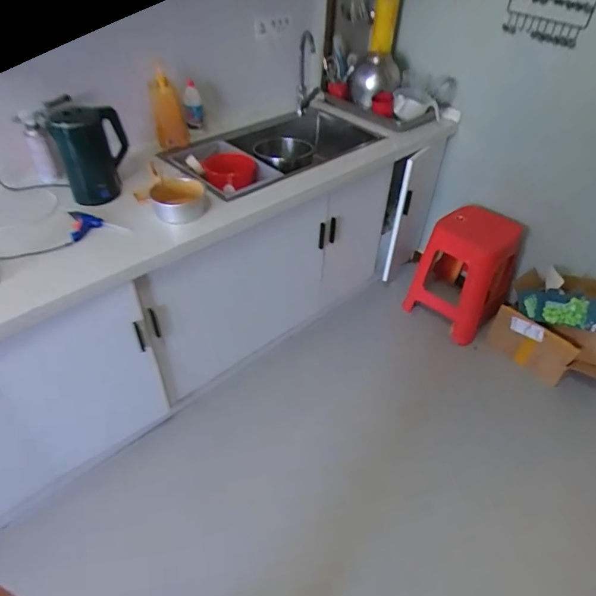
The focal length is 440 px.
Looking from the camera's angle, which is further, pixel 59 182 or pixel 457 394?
pixel 457 394

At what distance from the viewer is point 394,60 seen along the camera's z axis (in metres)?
2.044

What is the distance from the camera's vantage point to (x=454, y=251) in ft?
6.492

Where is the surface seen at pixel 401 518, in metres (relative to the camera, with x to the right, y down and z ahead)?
(0.387, 0.829, 1.664)

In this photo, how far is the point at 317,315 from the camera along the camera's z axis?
2013 mm

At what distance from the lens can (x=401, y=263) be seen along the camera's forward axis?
2460mm

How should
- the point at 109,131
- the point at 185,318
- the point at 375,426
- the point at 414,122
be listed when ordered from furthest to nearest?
the point at 414,122
the point at 375,426
the point at 185,318
the point at 109,131

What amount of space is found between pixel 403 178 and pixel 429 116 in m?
0.327

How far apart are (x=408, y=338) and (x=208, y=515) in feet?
3.774

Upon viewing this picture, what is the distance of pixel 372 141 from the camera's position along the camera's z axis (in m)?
1.749

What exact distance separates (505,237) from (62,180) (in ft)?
5.506

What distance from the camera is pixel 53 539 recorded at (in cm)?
146.3

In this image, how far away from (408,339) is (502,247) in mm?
583

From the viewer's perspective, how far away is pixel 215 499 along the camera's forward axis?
65.21 inches

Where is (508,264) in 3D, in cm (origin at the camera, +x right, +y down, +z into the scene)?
(95.8, -15.3, 201.7)

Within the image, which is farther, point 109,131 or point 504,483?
point 504,483

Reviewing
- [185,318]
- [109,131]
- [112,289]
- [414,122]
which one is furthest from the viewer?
[414,122]

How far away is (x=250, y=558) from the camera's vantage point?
164.1 cm

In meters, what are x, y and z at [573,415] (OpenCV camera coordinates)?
(1.090, 0.466, 1.759)

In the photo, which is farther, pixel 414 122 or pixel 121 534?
pixel 414 122

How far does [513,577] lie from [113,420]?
4.812 feet

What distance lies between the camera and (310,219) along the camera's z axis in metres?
1.554

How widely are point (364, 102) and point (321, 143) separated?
1.122ft
